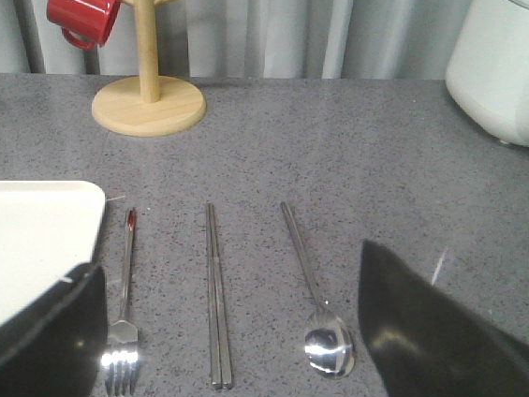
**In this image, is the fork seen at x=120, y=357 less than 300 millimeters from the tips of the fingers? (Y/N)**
Y

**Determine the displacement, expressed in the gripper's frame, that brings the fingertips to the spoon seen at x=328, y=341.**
71 millimeters right, 172 millimeters down, 180 millimeters forward

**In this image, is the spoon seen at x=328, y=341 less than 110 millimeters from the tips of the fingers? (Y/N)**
N

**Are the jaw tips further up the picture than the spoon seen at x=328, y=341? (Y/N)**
Y

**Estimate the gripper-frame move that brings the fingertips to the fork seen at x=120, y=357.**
79 millimeters left, 170 millimeters down, 161 millimeters forward

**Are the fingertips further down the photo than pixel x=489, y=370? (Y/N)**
N

